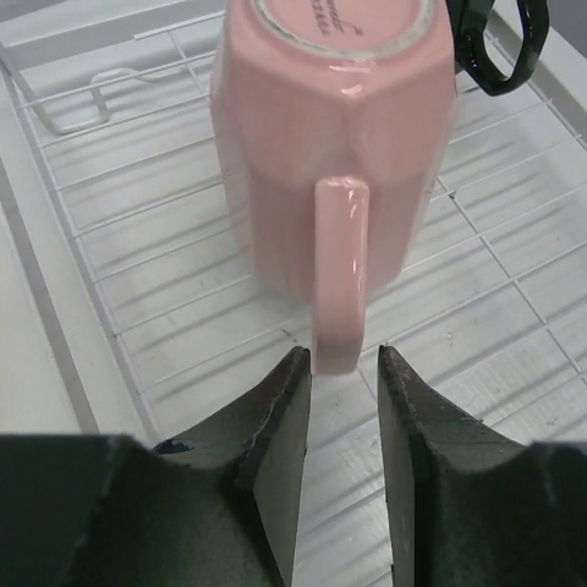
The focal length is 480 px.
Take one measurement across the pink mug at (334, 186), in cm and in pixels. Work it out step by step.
True span ≈ 7.1 cm
Endpoints: (225, 186), (432, 186)
Span in the image = 432 - 225 = 207 px
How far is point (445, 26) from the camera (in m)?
0.128
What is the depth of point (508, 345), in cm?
25.6
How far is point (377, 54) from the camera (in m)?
0.118
